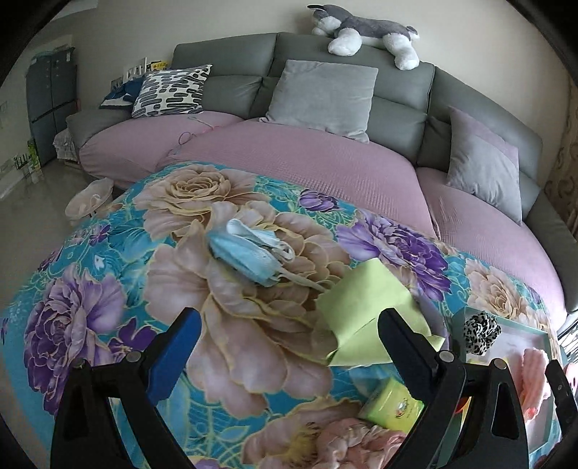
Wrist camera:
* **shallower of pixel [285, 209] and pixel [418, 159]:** pixel [285, 209]
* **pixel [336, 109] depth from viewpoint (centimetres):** 68
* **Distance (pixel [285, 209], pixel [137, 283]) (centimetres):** 24
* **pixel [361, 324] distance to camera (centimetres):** 15
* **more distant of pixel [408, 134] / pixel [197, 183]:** pixel [408, 134]
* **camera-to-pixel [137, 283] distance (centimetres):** 22
